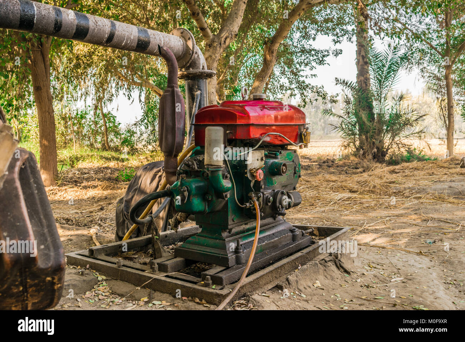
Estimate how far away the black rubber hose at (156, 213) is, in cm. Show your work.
Endpoints: (130, 219), (170, 186)
Physical size ≈ 37.2 cm
Size in pixels = √((170 - 130)² + (219 - 186)²) = 52 px
Focal length ≈ 380 px
Distance from the camera = focal length × physical size / size in pixels = 380 × 37.2 / 52 = 271.8 cm
